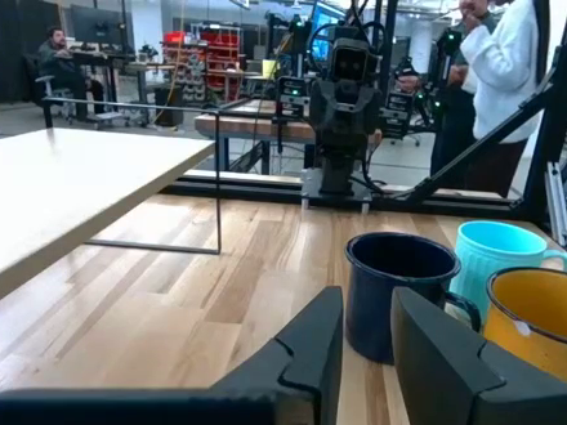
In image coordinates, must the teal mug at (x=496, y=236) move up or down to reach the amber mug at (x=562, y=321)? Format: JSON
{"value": "down"}
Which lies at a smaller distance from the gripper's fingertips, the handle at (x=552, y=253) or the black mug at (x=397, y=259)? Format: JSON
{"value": "black mug"}
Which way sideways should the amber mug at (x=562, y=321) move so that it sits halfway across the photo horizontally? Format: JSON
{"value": "left"}
